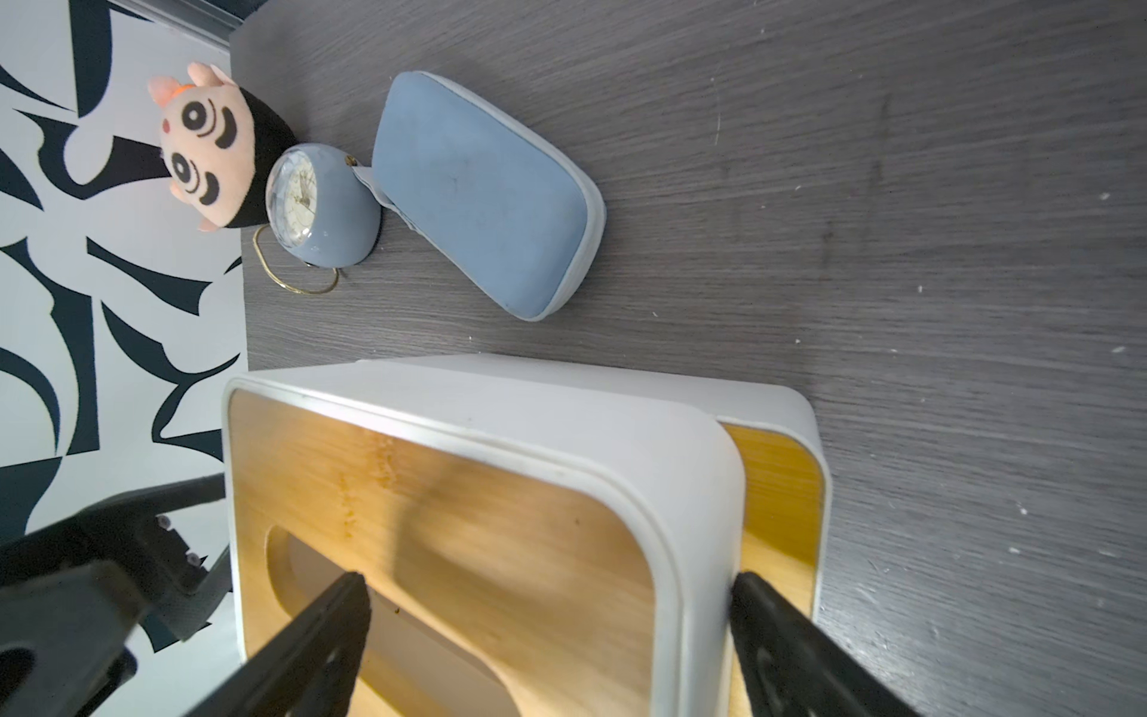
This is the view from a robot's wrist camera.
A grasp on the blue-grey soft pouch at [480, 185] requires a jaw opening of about 87 mm.
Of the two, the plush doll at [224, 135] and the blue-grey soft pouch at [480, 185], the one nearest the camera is the blue-grey soft pouch.
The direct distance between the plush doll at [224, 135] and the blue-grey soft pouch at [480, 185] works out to 263 mm.
